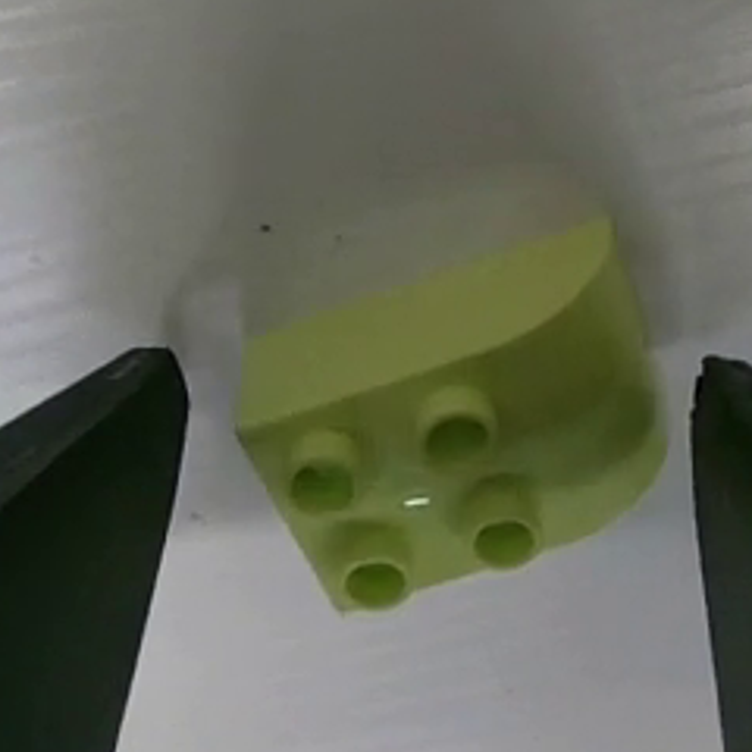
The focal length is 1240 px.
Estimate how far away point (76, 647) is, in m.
0.12
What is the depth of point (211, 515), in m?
0.17
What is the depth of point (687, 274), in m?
0.15
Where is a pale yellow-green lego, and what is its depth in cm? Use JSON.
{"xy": [449, 424], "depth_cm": 13.1}
